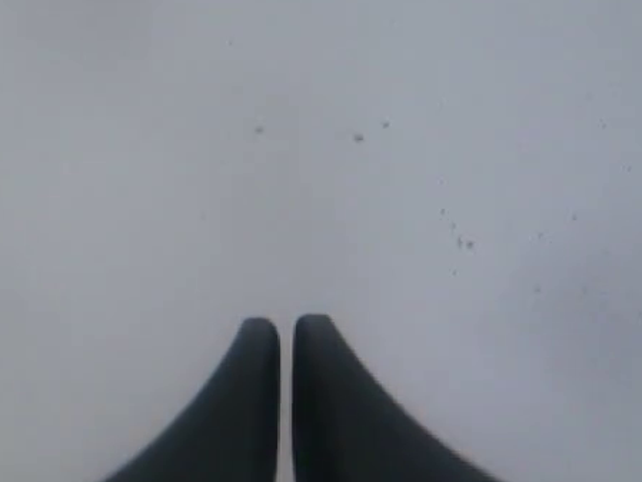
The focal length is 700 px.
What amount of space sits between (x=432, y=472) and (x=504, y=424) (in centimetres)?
62.1

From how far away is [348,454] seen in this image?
0.075m

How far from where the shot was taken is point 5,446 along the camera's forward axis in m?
0.696

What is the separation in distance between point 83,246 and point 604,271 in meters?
0.471

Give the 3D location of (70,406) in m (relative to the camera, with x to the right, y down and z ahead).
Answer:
(-0.244, 0.161, 0.685)

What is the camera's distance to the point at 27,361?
0.679m

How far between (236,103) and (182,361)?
249 millimetres

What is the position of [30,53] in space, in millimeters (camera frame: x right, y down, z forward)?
(-265, -171, 627)

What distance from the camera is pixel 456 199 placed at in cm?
63.2

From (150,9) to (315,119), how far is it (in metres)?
0.177

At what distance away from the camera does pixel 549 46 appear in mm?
610

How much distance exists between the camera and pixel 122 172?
0.642 metres

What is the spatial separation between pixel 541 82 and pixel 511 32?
0.165 feet

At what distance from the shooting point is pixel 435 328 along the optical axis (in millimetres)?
649

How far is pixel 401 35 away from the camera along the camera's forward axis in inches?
24.14

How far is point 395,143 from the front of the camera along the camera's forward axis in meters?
0.628

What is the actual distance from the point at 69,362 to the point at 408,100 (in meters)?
0.405

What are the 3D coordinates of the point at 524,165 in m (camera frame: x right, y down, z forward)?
(0.177, -0.067, 0.625)
